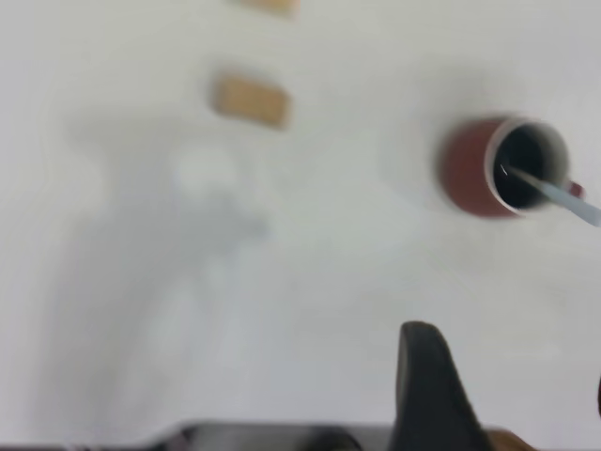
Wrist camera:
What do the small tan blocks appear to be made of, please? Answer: Possibly wood
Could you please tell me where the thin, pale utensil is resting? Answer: In the red cup
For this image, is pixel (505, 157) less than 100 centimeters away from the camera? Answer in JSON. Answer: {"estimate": true}
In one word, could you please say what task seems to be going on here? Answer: Stirring
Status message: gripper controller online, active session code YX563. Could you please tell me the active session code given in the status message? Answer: The active session code is YX563.
